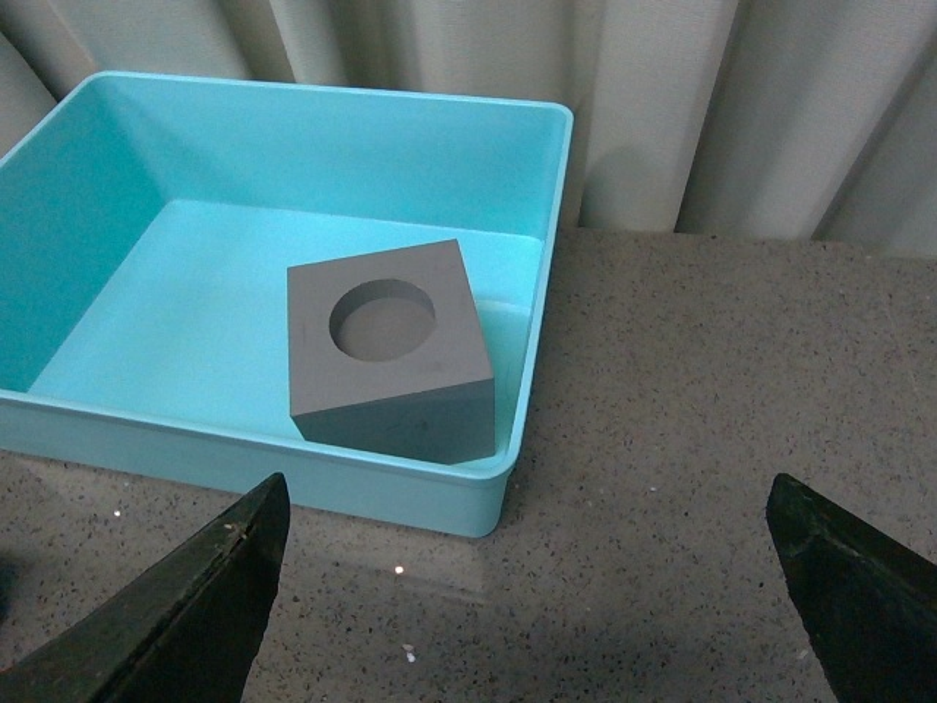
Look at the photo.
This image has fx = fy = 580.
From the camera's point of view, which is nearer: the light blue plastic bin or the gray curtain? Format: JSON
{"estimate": "gray curtain"}
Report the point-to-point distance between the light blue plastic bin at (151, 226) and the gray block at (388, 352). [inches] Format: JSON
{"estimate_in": 11.0}
